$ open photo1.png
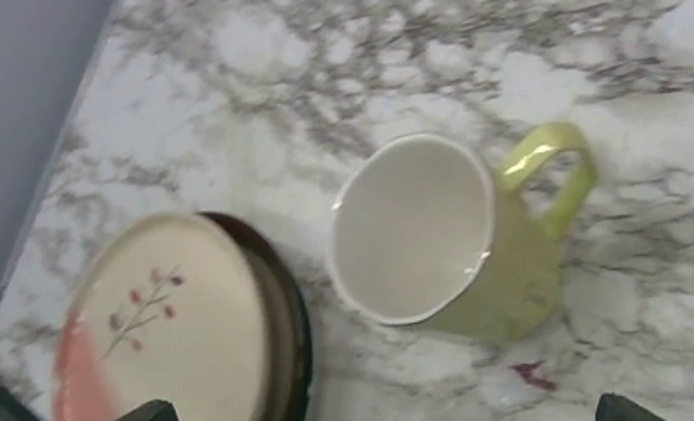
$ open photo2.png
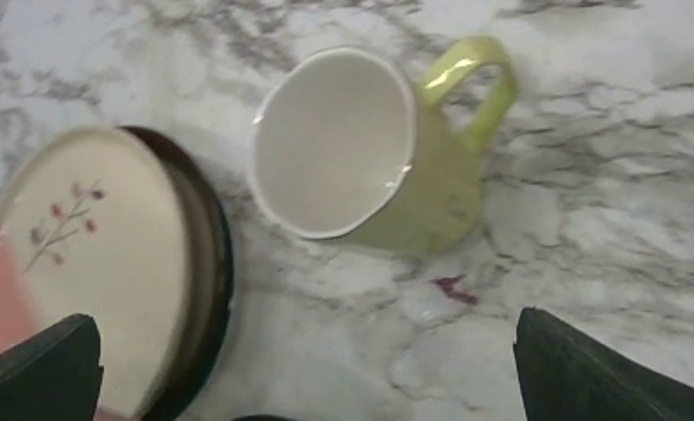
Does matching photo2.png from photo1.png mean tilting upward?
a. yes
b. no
b
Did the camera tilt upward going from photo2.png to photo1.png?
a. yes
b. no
a
